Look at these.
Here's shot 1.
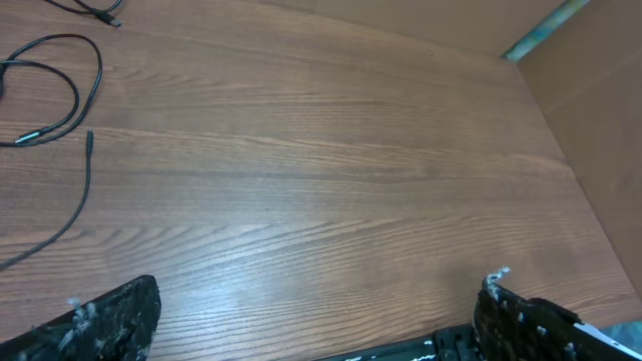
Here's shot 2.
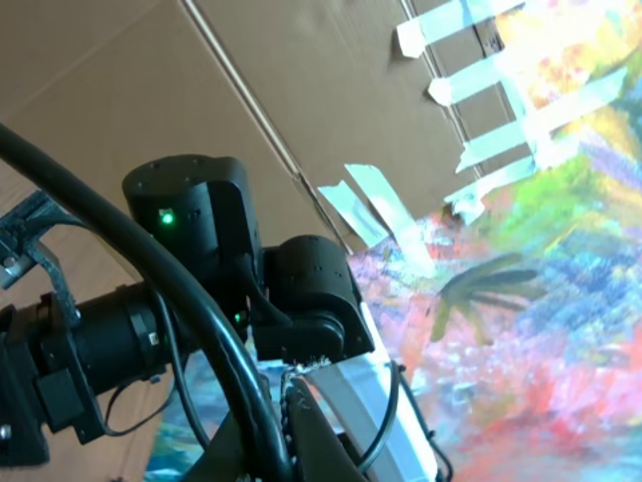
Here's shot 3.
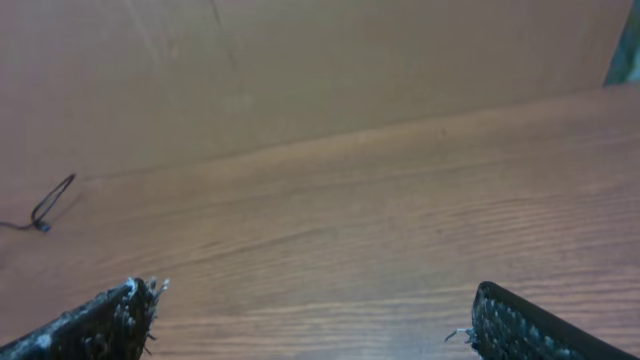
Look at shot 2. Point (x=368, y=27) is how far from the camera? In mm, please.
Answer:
749
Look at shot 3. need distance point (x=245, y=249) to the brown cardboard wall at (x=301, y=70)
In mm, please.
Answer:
333
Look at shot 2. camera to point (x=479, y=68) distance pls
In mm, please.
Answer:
804
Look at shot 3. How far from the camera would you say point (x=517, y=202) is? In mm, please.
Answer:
423
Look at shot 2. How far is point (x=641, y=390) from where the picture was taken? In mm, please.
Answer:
1270
